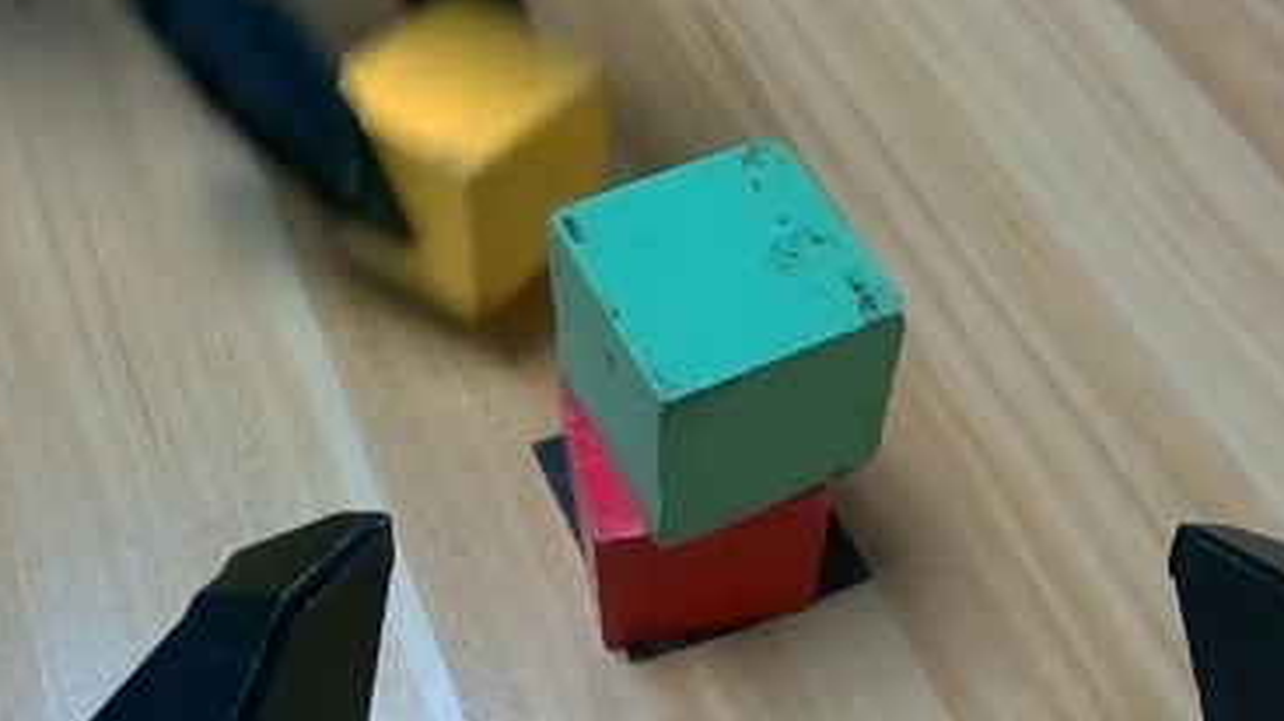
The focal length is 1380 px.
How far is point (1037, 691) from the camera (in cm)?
24.7
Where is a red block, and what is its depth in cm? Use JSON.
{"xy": [750, 572], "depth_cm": 24.1}
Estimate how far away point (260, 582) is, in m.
0.106
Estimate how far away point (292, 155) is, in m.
0.266
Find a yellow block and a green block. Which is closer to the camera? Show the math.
Yellow block: pixel (488, 124), depth ≈ 25.8 cm
Green block: pixel (729, 316), depth ≈ 19.5 cm
Compare the depths: 19.5 < 25.8
Closer: green block
